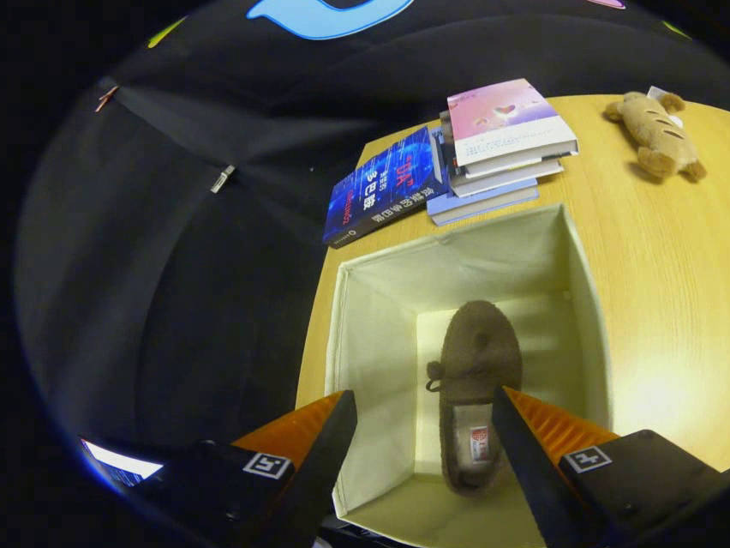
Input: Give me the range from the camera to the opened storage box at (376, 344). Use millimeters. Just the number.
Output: 276
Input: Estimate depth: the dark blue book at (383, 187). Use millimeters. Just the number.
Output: 455
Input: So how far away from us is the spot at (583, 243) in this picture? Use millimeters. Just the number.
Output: 272
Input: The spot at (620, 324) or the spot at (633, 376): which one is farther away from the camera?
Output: spot at (620, 324)
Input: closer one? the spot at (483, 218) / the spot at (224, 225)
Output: spot at (483, 218)
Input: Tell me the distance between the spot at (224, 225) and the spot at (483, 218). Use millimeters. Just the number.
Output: 762
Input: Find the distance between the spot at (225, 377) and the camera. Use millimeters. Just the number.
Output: 735
